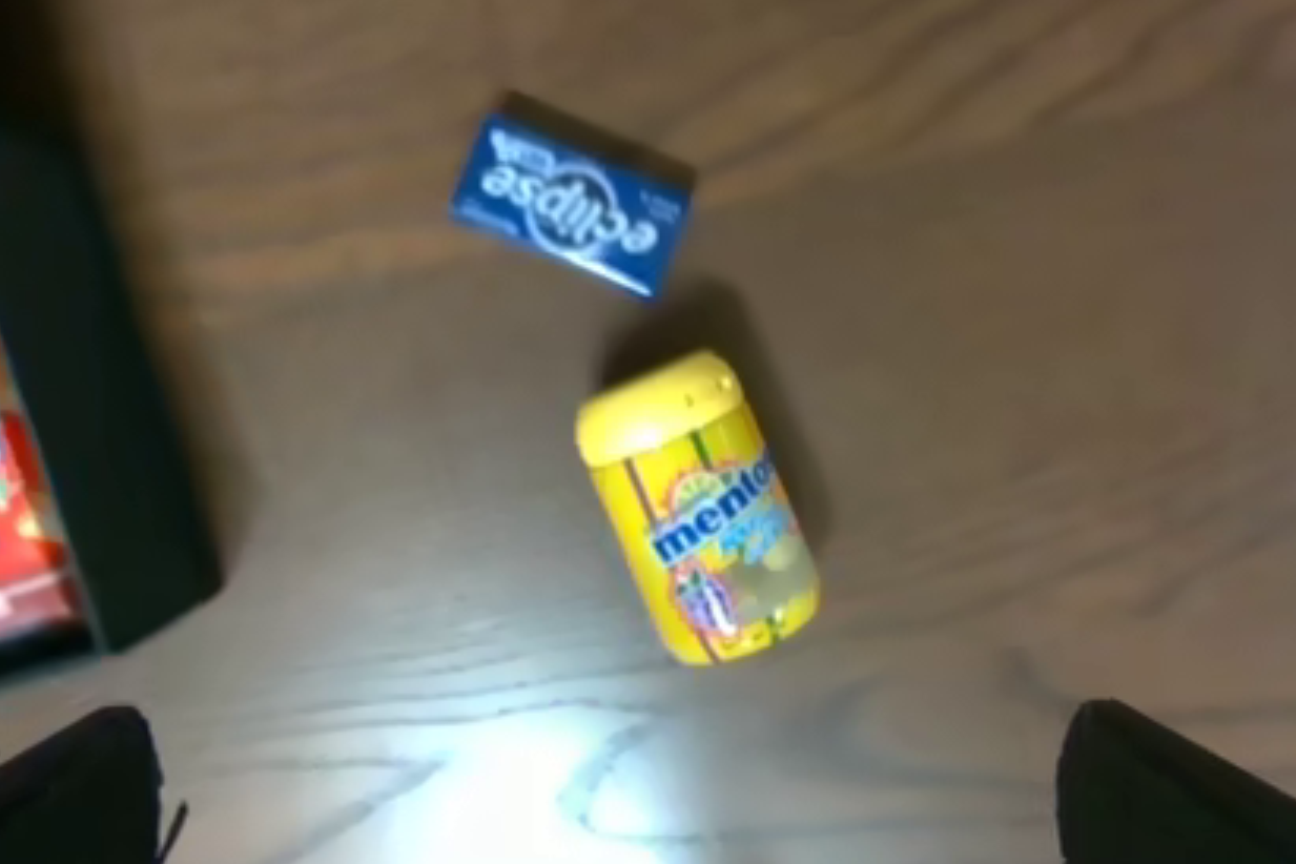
<question>If y coordinates were measured upward from the bottom edge of the photo, which of the blue pack near <547, 197> or the lid near <685, 395> would have the larger y?
(A) the lid (B) the blue pack</question>
<answer>B</answer>
<question>If pixel rows were numbered from the bottom of the photo upward, which of the blue pack near <547, 197> or the lid near <685, 395> would sit on a higher-numbered row?
(A) the blue pack (B) the lid</question>
<answer>A</answer>
